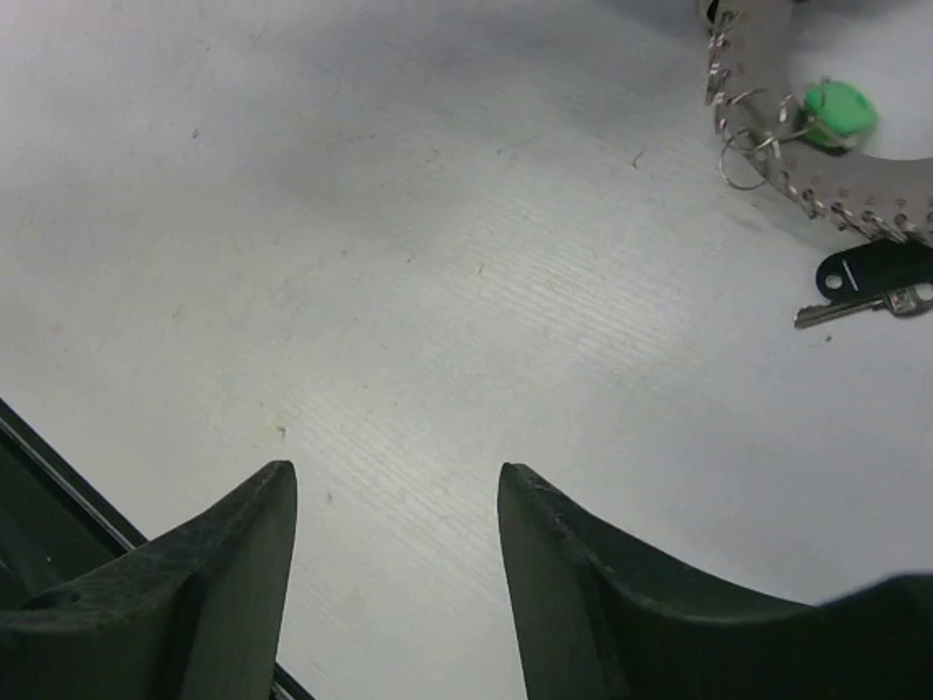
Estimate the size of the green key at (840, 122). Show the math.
Real span: about 2.7 cm
Endpoints: (840, 83), (840, 147)
Apparent span = 147 - 83 = 64 px
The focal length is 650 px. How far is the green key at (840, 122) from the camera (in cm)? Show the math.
Depth = focal length * real span / apparent span = 650 * 2.7 / 64 = 27.4 cm
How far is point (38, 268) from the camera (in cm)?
43.6
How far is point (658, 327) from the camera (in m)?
0.288
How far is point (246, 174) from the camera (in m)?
0.376
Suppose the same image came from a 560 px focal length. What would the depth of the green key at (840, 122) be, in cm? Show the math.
Depth = focal length * real span / apparent span = 560 * 2.7 / 64 = 23.6 cm
